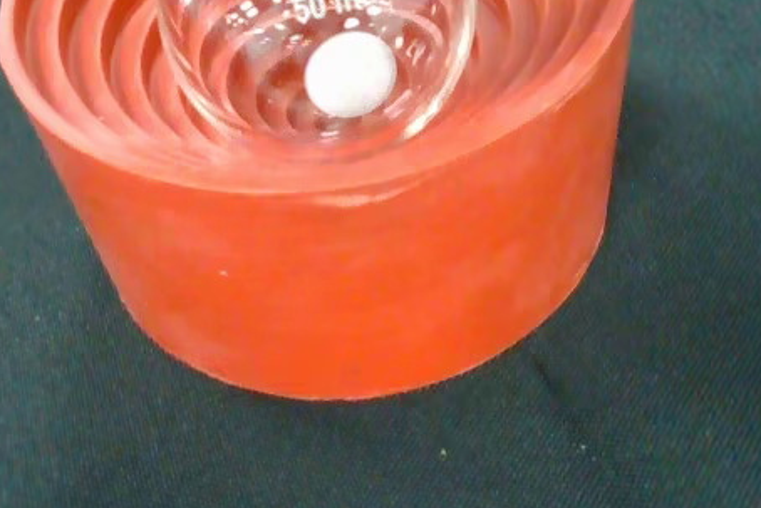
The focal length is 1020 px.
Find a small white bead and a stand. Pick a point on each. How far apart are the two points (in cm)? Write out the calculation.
Small white bead: at (349, 71), depth ~ 14.1 cm
Stand: at (336, 275), depth ~ 13.9 cm
Difference across the image ~ 2.8 cm
Depth difference = 14.1 - 13.9 = 0.2 cm
Straight-line distance = sqrt(difference across the image**2 + depth difference**2) = sqrt(2.8**2 + 0.2**2) = 2.8 cm
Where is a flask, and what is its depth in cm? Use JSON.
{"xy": [320, 15], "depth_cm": 14.3}
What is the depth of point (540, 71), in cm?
14.4
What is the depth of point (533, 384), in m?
0.16
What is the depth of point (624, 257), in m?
0.17
